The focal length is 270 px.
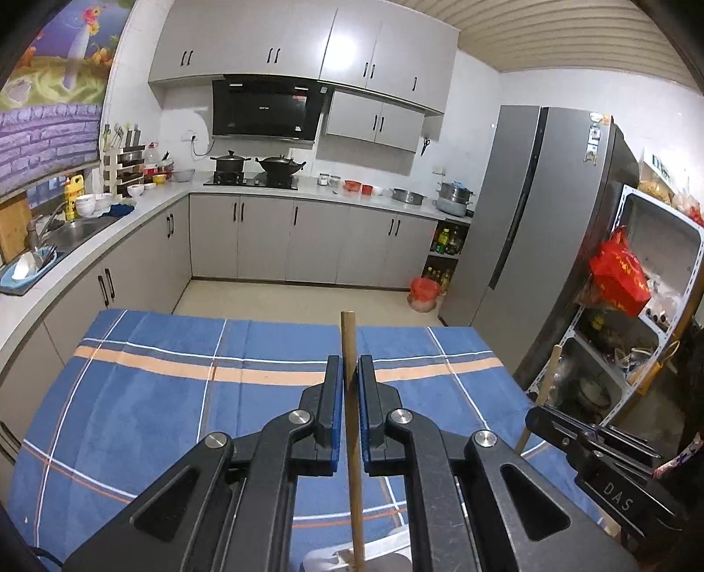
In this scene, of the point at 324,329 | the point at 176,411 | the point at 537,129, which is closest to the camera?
the point at 176,411

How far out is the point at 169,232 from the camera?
134.0cm

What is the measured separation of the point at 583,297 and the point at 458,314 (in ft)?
3.149

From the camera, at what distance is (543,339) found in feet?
4.012

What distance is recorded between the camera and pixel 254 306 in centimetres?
181.2

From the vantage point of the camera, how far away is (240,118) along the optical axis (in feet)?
5.567

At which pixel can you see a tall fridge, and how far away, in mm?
(528, 219), 1253 mm

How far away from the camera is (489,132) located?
227.2 cm

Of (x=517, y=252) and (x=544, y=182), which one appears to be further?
(x=517, y=252)

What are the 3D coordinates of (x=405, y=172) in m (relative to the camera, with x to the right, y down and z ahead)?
(0.522, -1.158, 2.371)

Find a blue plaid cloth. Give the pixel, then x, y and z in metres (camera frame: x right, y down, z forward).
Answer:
(175,396), at (-0.234, 0.137, 0.287)

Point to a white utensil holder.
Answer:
[321,561]

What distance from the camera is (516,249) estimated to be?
134.9cm

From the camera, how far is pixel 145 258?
105.2cm

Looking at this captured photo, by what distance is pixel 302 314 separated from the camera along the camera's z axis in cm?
184.2

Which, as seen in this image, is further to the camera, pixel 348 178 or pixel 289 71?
pixel 348 178

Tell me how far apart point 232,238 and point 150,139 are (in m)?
1.255

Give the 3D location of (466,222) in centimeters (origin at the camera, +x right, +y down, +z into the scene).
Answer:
(101.8, -62.4, 217.2)

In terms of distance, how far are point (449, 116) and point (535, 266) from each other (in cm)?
185.3

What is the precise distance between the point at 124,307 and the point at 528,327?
1.994 meters
